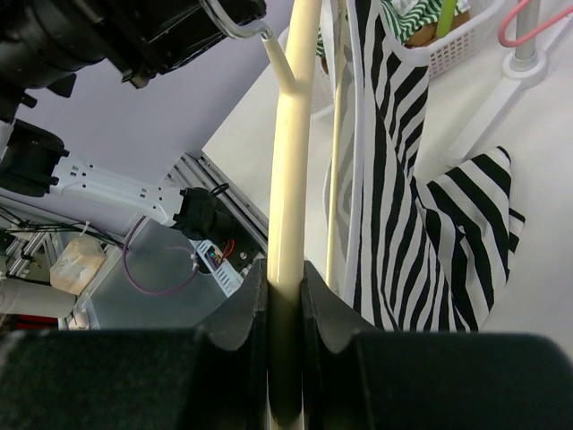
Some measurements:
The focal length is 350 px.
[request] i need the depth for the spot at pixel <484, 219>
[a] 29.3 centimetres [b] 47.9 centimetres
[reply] [b] 47.9 centimetres
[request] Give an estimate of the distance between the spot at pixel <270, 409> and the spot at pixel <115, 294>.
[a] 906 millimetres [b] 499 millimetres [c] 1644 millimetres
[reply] [a] 906 millimetres
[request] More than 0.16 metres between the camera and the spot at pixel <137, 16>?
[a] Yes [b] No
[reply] [a] Yes
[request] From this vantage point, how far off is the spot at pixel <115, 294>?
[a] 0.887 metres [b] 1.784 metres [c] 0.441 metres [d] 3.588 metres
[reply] [a] 0.887 metres
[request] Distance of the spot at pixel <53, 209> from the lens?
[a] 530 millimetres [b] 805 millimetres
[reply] [b] 805 millimetres
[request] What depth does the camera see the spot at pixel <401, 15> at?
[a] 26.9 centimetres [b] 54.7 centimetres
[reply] [b] 54.7 centimetres
